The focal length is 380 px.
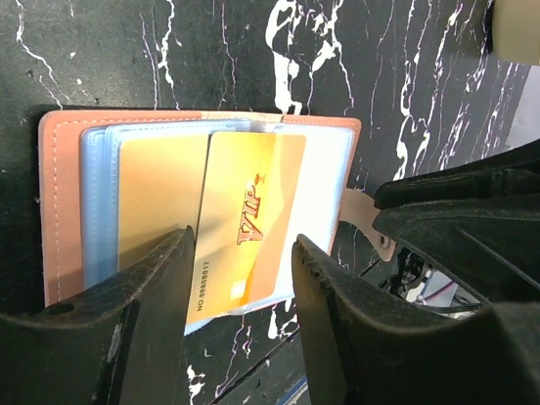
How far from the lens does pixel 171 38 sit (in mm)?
125

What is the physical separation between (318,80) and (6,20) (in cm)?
13.9

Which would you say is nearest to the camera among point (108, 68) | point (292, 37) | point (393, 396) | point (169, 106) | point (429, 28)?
point (393, 396)

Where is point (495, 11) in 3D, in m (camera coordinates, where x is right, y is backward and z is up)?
(0.199, -0.344, 0.169)

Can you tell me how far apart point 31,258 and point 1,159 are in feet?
0.110

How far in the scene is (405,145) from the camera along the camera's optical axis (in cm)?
30.9

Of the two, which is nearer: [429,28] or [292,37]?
[292,37]

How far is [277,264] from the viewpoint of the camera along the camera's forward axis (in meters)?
0.199

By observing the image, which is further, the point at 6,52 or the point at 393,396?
the point at 6,52

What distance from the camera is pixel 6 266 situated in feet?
0.364

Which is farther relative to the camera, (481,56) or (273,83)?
(481,56)

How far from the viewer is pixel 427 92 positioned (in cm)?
30.5

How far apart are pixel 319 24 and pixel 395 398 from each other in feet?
0.544

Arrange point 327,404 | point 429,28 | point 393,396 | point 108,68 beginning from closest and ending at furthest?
point 393,396 → point 327,404 → point 108,68 → point 429,28

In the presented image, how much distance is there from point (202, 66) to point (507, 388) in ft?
0.431

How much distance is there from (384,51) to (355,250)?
0.498 feet

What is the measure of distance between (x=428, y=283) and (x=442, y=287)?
3.08 inches

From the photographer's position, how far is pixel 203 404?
225 mm

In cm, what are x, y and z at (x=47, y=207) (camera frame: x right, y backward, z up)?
(-6.7, -11.0, -0.2)

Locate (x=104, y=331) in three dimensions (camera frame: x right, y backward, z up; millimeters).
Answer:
(-26, -59, -20)

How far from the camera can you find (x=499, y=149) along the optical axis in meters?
0.587

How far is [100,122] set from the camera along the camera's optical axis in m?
0.114

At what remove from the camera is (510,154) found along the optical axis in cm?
19.1
